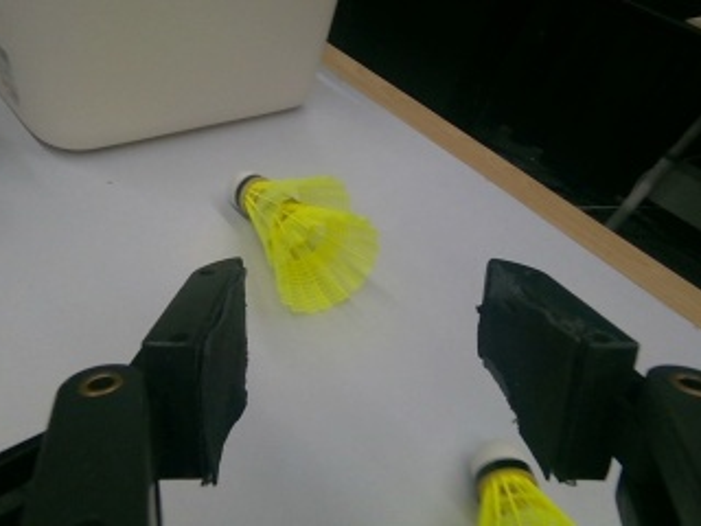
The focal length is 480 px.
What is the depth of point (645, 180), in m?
1.44
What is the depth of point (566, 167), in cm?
168.1
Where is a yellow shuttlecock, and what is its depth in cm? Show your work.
Location: (329, 279)
Endpoints: (286, 181), (345, 298)
Span in pixels = sqrt((345 - 286)**2 + (298 - 181)**2) = 131 px
Real span ~ 7.8 cm
Distance = focal length * real span / span in pixels = 480 * 7.8 / 131 = 28.6 cm
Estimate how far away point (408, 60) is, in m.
1.50
